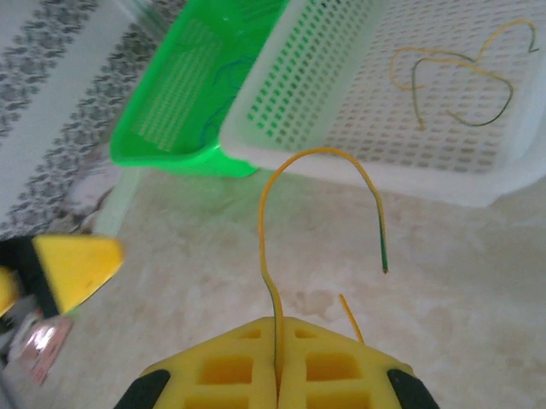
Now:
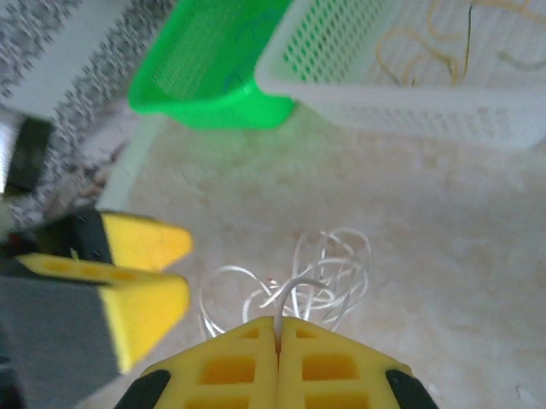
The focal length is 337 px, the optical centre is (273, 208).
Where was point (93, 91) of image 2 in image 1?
[81, 137]
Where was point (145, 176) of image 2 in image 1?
[130, 221]
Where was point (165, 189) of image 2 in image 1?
[149, 236]
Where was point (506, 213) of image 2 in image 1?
[466, 273]
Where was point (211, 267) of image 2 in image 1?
[190, 319]
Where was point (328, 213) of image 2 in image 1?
[299, 267]
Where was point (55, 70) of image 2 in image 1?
[43, 119]
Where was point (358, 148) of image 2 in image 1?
[328, 199]
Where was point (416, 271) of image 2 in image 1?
[382, 331]
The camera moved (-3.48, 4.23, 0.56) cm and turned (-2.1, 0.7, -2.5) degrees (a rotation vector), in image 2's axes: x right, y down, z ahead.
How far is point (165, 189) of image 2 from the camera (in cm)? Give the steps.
In image 1: (149, 236)
Lens distortion: small
Corrected for the turn = (149, 236) rotated by (2.1, -0.7, 2.5) degrees = (144, 218)
Shift in y = 218 - 189 = 29 px
Pixels from centre = 218 - 208 = 10 px
Depth = (focal length * move down - pixels from centre * move ahead) / shift = (337 * 4.23 - 10 * 0.56) / 29 = (1425.51 - 5.6) / 29 = 1419.91 / 29 = 49.0 cm
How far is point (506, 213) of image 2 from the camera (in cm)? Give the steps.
In image 1: (466, 273)
Lens distortion: small
Corrected for the turn = (466, 273) rotated by (2.1, -0.7, 2.5) degrees = (457, 268)
Shift in y = 268 - 213 = 55 px
Pixels from centre = 268 - 208 = 60 px
Depth = (focal length * move down - pixels from centre * move ahead) / shift = (337 * 4.23 - 60 * 0.56) / 55 = (1425.51 - 33.6) / 55 = 1391.91 / 55 = 25.3 cm
